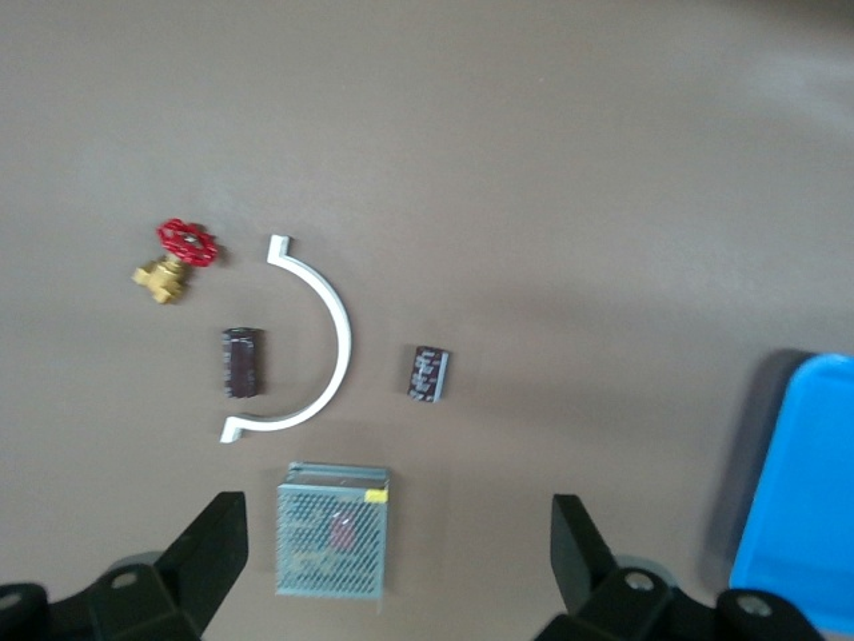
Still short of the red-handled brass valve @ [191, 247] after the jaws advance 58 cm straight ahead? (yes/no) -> no
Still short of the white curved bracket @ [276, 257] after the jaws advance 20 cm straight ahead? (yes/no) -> yes
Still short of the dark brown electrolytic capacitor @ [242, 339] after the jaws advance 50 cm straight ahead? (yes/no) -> no
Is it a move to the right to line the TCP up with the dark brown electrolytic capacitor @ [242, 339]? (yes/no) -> no
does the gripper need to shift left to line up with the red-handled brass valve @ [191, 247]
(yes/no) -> yes
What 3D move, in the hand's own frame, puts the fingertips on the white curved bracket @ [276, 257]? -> 12.6 cm left, 9.7 cm up, 30.0 cm forward
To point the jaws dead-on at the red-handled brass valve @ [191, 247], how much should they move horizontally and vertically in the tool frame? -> 19.3 cm left, 10.4 cm up
